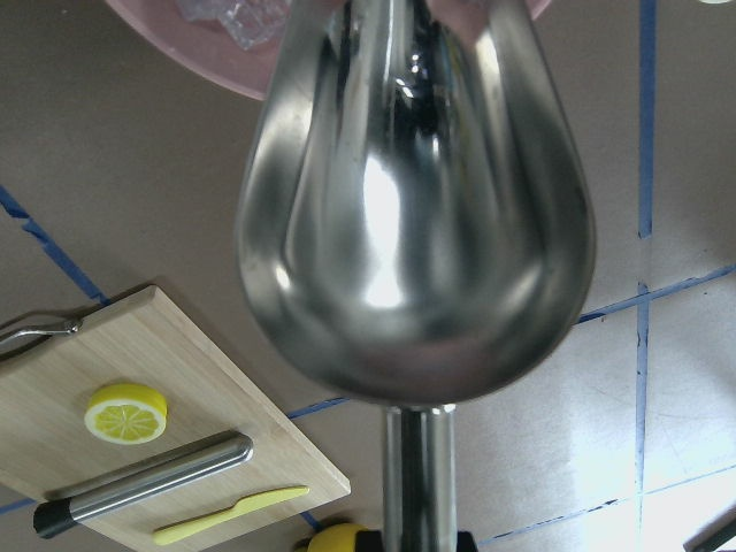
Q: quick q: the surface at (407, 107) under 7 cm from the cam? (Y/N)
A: N
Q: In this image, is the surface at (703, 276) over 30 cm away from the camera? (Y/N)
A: Y
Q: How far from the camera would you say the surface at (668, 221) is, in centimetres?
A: 42 cm
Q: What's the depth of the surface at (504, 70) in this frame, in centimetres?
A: 10 cm
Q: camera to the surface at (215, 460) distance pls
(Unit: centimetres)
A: 46 cm
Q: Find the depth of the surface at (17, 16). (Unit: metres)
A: 0.26 m
